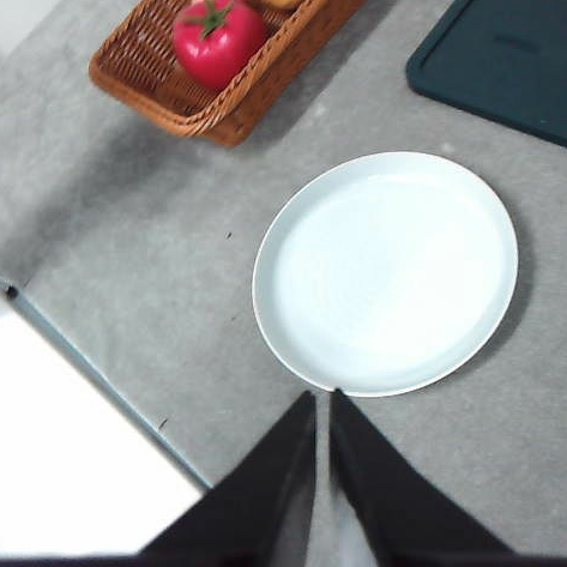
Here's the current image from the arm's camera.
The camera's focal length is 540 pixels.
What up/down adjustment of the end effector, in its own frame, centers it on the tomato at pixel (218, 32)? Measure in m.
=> The up/down offset of the tomato at pixel (218, 32) from the tool axis, in the end effector's frame, is 0.100 m up.
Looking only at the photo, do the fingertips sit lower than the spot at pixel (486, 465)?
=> No.
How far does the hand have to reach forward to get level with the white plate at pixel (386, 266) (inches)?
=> Approximately 10.0 in.
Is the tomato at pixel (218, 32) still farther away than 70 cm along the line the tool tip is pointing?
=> No
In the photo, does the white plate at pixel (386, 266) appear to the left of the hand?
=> No
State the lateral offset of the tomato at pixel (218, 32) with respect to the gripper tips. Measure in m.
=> I'd say 0.088 m to the left.
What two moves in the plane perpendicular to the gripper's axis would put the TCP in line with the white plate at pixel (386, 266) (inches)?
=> Go 1.8 in to the right and 2.3 in down.
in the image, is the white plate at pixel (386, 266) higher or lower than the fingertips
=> In the image, the white plate at pixel (386, 266) appears higher than the fingertips.
